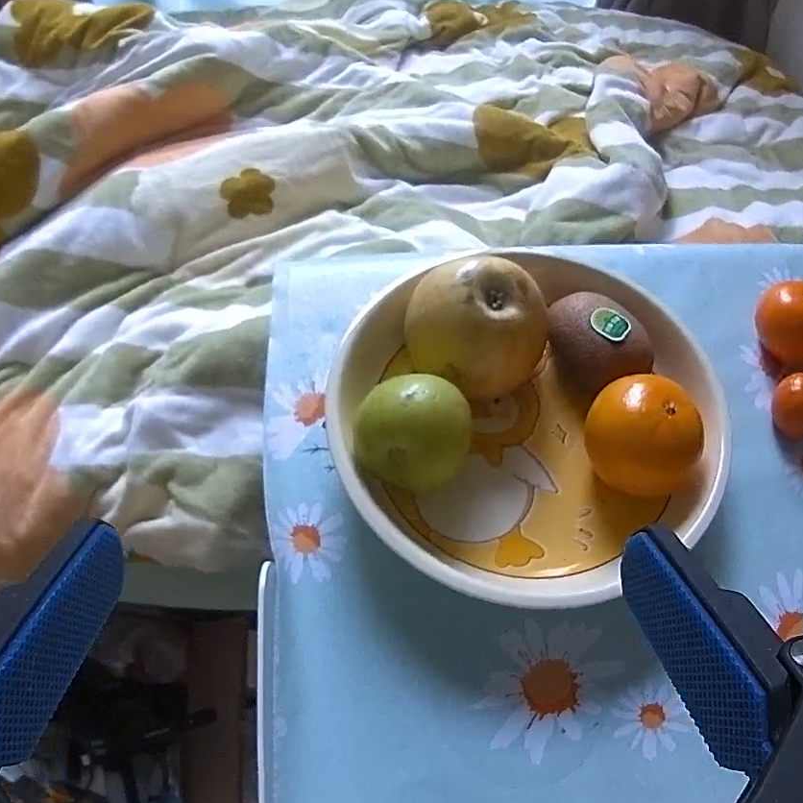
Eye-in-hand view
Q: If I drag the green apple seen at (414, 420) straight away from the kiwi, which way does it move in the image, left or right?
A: left
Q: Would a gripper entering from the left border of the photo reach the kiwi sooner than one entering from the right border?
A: no
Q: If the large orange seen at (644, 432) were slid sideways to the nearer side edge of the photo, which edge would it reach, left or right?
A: right
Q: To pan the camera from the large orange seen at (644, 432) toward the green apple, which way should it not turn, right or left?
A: right
